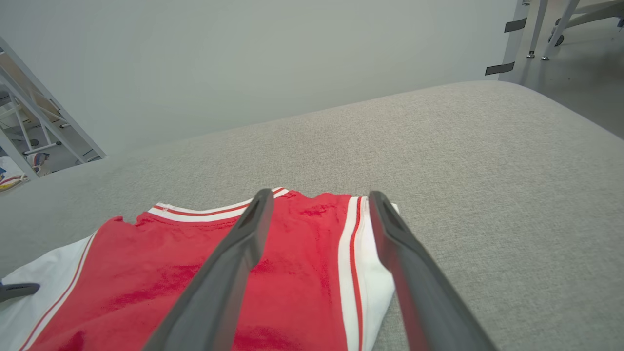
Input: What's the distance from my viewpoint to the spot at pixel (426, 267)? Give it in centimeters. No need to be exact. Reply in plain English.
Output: Measured from the camera, the spot at pixel (426, 267) is 7cm away.
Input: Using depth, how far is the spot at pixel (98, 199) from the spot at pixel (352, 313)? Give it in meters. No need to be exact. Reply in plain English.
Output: distance from the spot at pixel (98, 199) to the spot at pixel (352, 313) is roughly 0.38m
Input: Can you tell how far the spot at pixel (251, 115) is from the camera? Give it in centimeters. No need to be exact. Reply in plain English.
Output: The camera is separated from the spot at pixel (251, 115) by 66cm.
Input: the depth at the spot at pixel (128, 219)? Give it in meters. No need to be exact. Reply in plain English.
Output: From where the picture was taken, the spot at pixel (128, 219) is about 0.28m away.
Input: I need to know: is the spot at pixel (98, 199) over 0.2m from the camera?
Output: yep
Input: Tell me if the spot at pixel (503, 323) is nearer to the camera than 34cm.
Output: yep
